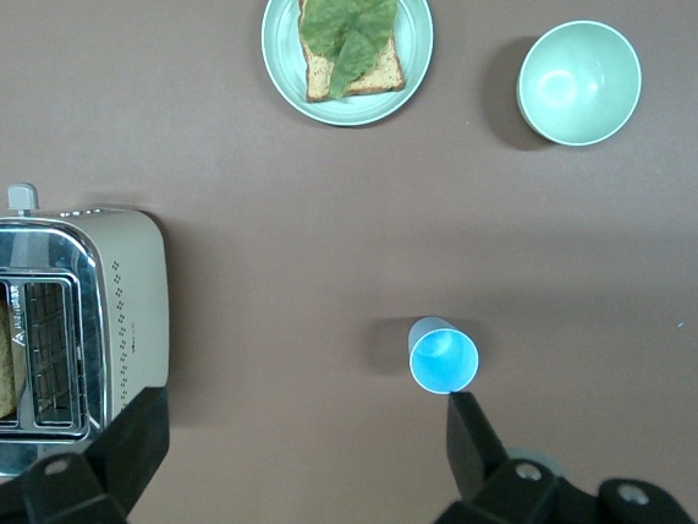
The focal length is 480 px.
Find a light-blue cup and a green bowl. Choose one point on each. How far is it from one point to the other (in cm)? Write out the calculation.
Light-blue cup: pixel (441, 354), depth ≈ 58.5 cm
Green bowl: pixel (581, 74), depth ≈ 55.7 cm
Gap across the image ≈ 37.4 cm
Depth gap = 58.5 − 55.7 = 2.8 cm
Distance = √(gap across the image² + depth gap²) = √(37.4² + 2.8²) = 37.5 cm
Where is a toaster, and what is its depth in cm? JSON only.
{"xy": [78, 276], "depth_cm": 42.8}
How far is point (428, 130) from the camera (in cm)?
58.1
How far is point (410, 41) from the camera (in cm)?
55.9
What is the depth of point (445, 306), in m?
0.609
